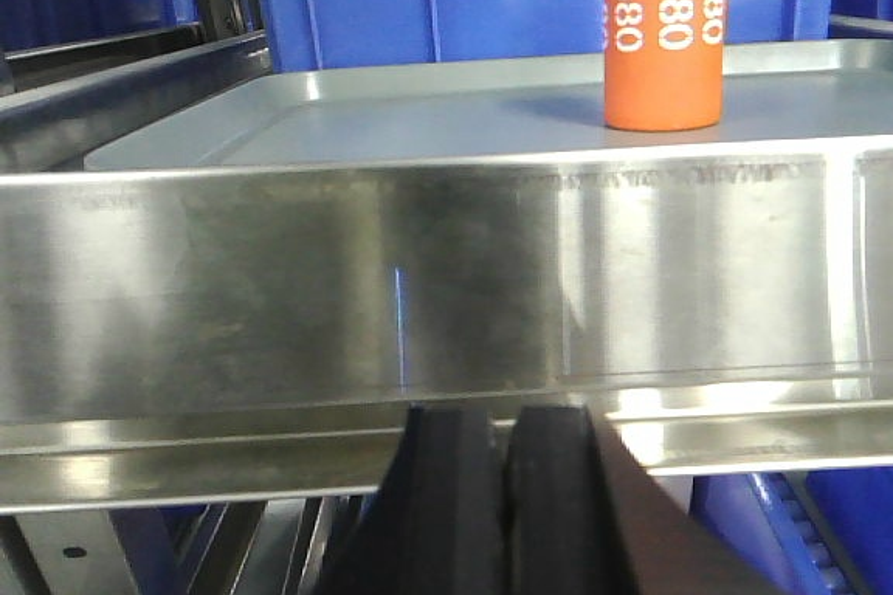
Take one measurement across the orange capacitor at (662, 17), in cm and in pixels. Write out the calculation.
True span ≈ 4.4 cm
Endpoints: (606, 17), (726, 17)
Apparent span = 726 - 606 = 120 px
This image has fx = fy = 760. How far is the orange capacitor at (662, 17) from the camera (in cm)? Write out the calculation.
Depth = focal length × true span / apparent span = 760 × 4.4 / 120 = 27.9 cm
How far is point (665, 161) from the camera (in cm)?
19.9
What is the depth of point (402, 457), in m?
0.10
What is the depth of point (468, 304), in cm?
21.5
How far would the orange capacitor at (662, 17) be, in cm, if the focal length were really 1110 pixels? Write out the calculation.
Depth = focal length × true span / apparent span = 1110 × 4.4 / 120 = 40.7 cm
